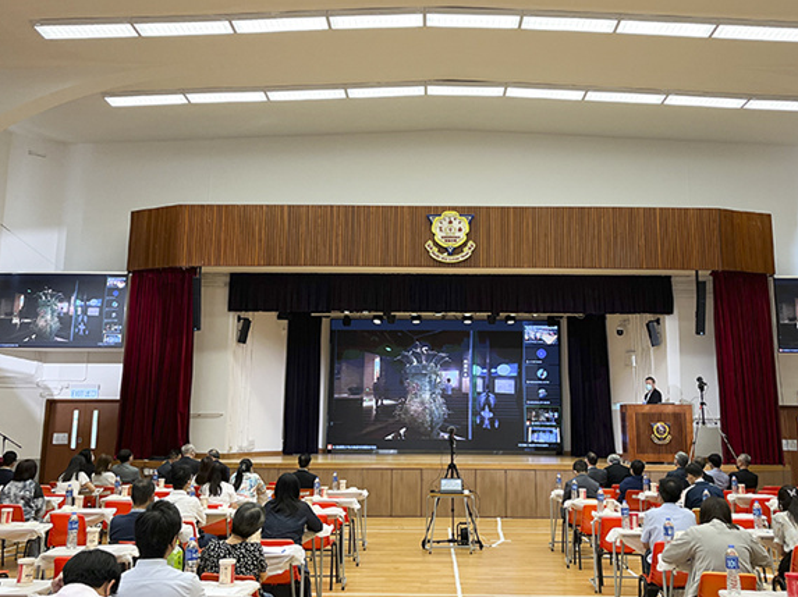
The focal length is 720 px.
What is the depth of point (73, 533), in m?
4.94
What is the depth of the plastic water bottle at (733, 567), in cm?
403.1
